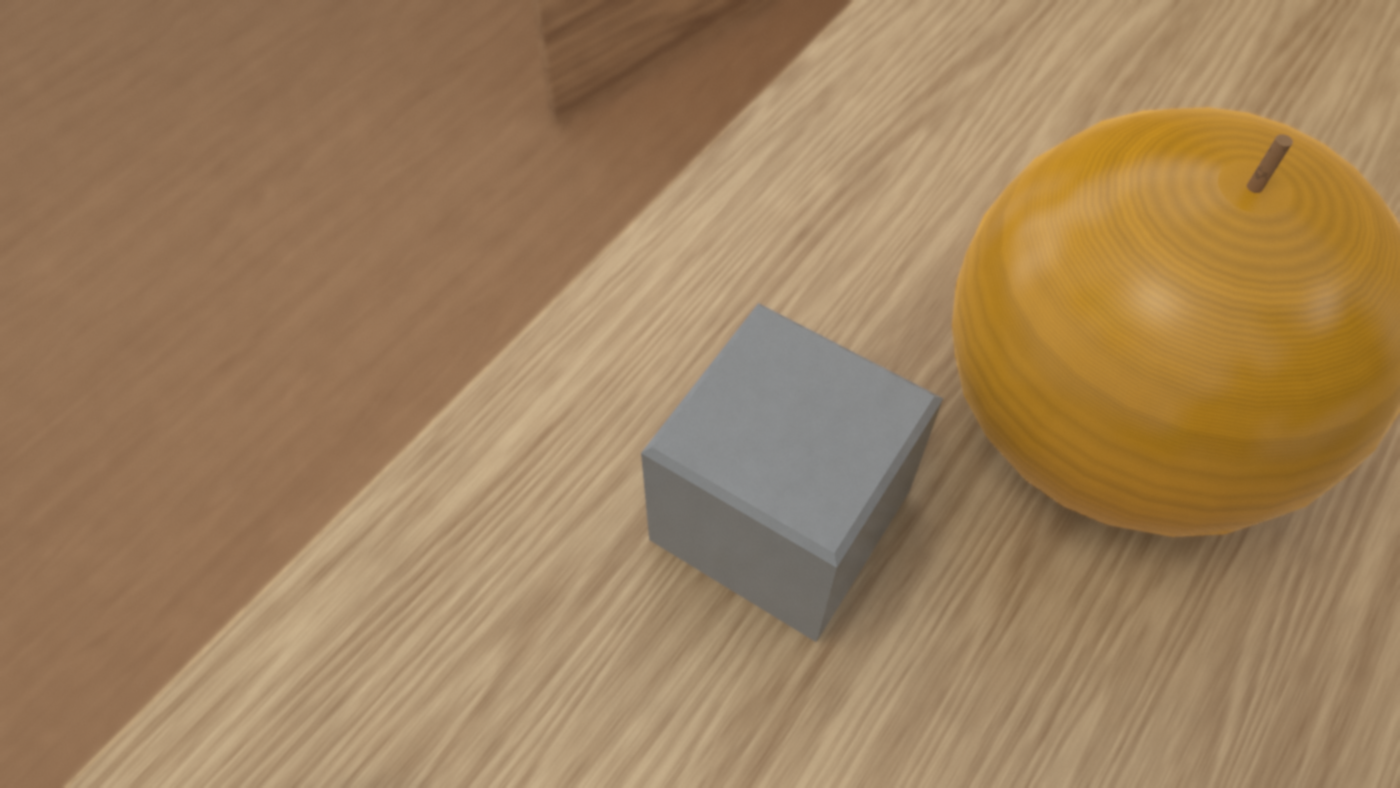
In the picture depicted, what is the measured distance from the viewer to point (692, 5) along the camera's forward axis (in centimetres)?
131.3

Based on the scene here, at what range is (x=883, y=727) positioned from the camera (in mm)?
198

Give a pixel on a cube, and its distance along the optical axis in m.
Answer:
(785, 467), 0.183 m

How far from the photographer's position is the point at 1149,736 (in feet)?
0.647

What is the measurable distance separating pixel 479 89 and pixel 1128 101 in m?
1.153

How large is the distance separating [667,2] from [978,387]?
118.1cm

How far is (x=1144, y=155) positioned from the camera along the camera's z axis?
178mm

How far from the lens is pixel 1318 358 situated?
164 millimetres

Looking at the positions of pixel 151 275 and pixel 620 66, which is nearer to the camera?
pixel 151 275

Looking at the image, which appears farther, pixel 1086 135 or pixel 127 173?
pixel 127 173

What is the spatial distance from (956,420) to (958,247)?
0.049 meters

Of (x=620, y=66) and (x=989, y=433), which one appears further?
(x=620, y=66)

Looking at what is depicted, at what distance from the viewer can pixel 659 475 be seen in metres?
0.189

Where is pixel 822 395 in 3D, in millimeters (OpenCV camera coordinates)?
(22, 0, 191)

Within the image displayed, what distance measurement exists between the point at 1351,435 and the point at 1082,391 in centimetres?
4.2

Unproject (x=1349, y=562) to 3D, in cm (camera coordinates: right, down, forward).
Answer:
(13.0, 3.4, 21.6)

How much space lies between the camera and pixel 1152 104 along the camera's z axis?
11.22 inches

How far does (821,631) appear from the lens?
20.4cm
